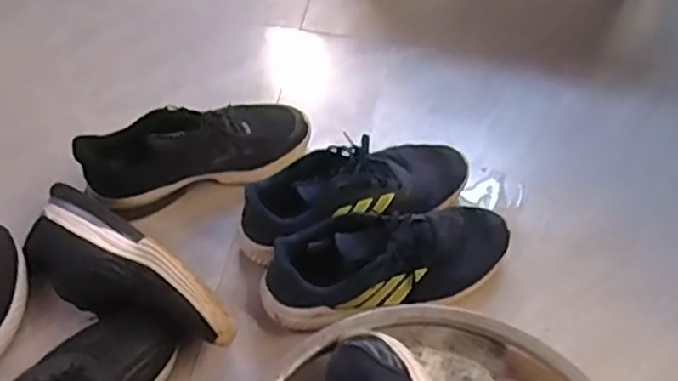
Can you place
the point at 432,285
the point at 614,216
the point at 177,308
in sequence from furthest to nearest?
the point at 614,216 > the point at 432,285 > the point at 177,308

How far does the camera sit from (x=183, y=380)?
714 mm

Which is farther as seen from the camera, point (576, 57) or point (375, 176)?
point (576, 57)

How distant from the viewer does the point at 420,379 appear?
55.0cm

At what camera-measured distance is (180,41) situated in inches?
40.55

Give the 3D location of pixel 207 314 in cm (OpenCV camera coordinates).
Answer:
(-13.5, 12.7, 65.8)

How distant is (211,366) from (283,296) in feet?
0.377

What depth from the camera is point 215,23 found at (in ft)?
3.459

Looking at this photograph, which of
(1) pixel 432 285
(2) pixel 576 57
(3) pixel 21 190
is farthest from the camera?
(2) pixel 576 57

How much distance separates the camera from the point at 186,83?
0.976 meters

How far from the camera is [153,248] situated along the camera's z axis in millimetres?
693

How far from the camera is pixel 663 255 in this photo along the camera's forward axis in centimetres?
79.9

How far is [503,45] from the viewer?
1027 mm

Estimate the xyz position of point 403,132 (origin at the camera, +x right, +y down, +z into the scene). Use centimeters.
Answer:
(9.2, -8.3, 92.0)

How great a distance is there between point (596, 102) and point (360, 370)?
0.598 metres

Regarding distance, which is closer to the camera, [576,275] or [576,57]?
[576,275]

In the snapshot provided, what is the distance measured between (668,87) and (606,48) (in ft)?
0.408

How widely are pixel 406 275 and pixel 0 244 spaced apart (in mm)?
459

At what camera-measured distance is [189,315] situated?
2.189 feet

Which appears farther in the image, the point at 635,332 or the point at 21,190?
the point at 21,190

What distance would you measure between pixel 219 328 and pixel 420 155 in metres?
0.334

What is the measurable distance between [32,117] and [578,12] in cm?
88.8

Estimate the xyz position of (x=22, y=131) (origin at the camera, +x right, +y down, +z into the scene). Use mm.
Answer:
(-450, -84, 913)
